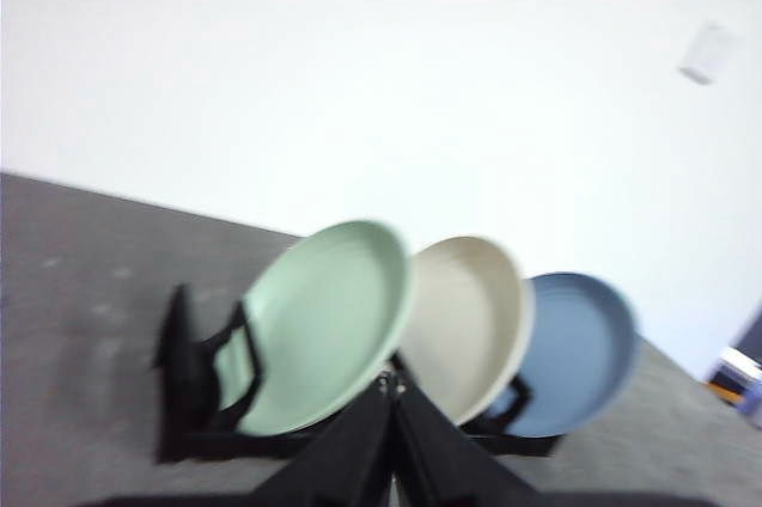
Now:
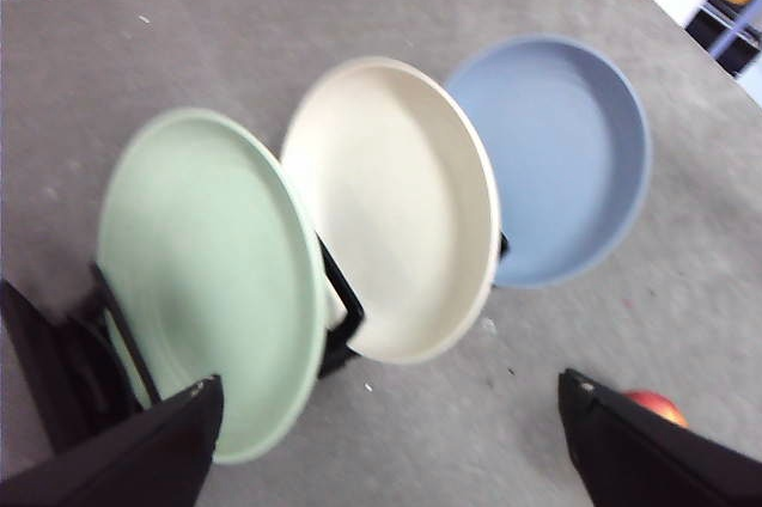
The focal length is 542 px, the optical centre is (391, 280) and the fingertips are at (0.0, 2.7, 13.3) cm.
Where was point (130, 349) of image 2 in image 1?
[250, 348]
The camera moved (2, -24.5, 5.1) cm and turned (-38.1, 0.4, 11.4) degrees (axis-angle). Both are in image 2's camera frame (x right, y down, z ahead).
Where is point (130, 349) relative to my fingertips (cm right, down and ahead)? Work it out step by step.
Same point in image 1: (250, 348)
Lens distortion: small
Without the rotation = (250, 348) rotated by (38.1, -0.4, -11.4) degrees = (205, -8)
Disparity in y = -8 − 349 = -357 px
Pixels from centre = -8 − 280 = -288 px
Depth = (focal length × move down − pixels from centre × move ahead) / disparity = (542 × (-24.5) − (-288) × 5.1) / (-357) = (-13279 − (-1468.8)) / (-357) = -11810.2 / (-357) = 33.1 cm
Right of the camera = (x − centre x) × depth / focal length = (130 − 391) × 33.1 / 542 = -15.9 cm
Down from the camera = (y − centre y) × depth / focal length = (349 − 280) × 33.1 / 542 = 4.2 cm
Offset = (right, down, depth) − fingertips = (-15.9, 4.2, 33.1) − (0.0, 2.7, 13.3) = (-15.9, 1.5, 19.8) cm
If I closed now, would that point be between the fingertips? no
